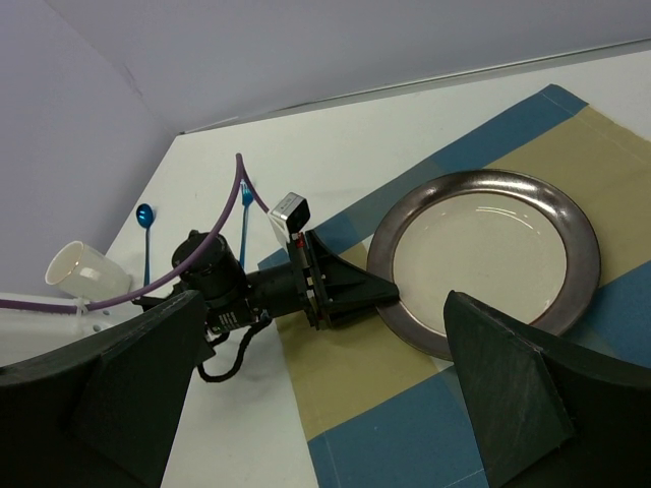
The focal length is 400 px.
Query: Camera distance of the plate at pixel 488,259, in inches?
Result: The depth is 16.7 inches.
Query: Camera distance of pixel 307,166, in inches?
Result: The depth is 26.3 inches.
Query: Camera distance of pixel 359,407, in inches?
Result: The depth is 16.2 inches.
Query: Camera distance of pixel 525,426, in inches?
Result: The depth is 3.4 inches.
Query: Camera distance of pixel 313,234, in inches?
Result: The depth is 18.0 inches.
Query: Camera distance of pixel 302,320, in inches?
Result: The depth is 19.8 inches.
